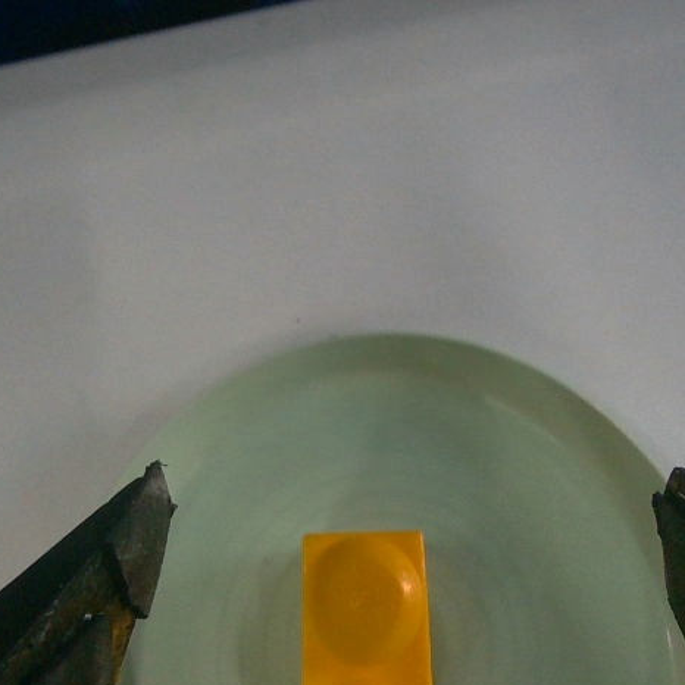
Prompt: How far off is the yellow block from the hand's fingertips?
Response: ~48mm

